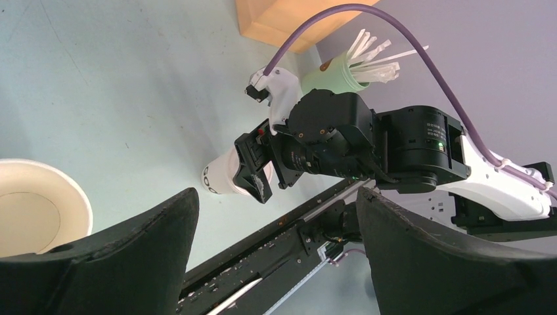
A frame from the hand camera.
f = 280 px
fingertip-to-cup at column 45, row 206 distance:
245 millimetres.
